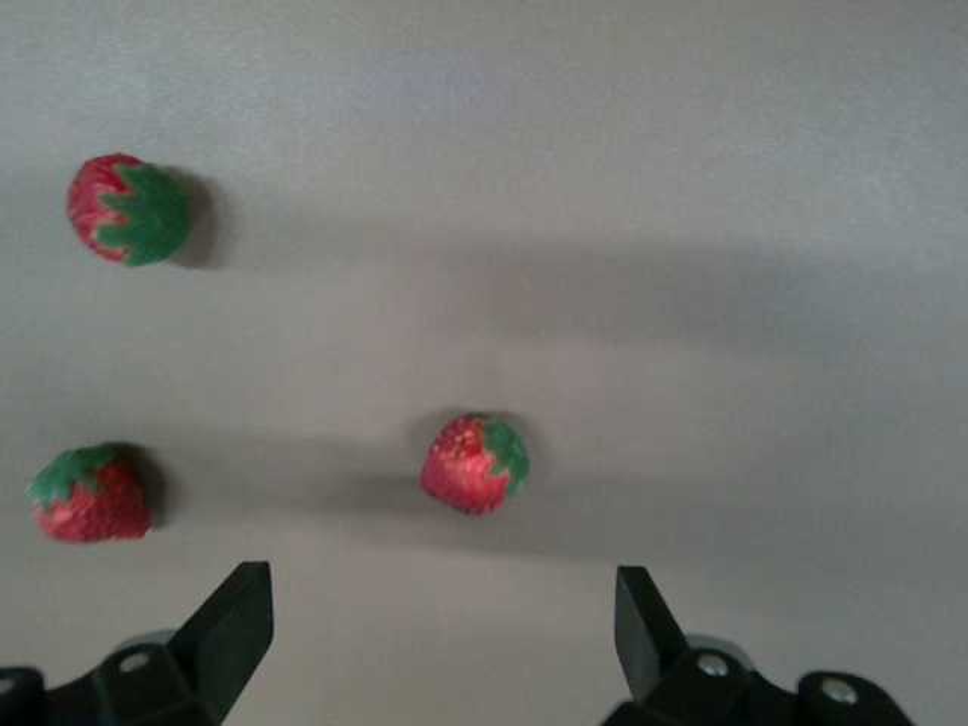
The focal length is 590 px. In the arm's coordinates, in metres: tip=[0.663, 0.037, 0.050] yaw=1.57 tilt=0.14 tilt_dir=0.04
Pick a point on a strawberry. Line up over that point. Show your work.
Strawberry: at (475, 465)
Spot straight below the gripper: (454, 516)
Error right in the image ≈ 0.007 m
Error up in the image ≈ 0.020 m
Image right, in the arm's axes = (cos(yaw), sin(yaw)) = (cos(1.57), sin(1.57)) = (0.001, 1.000)
Image up, in the arm's axes = (-sin(yaw), cos(yaw)) = (-1.000, 0.001)
Move = error right · image right + error up · image up = 0.007 · (0.001, 1.000) + 0.020 · (-1.000, 0.001) = (-0.020, 0.007) m
Target = tip + move = (0.663, 0.037) + (-0.020, 0.007) = (0.643, 0.044) m
Length of the move = √((-0.020)² + 0.007²) = 0.021 m
Lined up to begin with (within 0.02 m)? 0.021 ≥ 0.02, so no
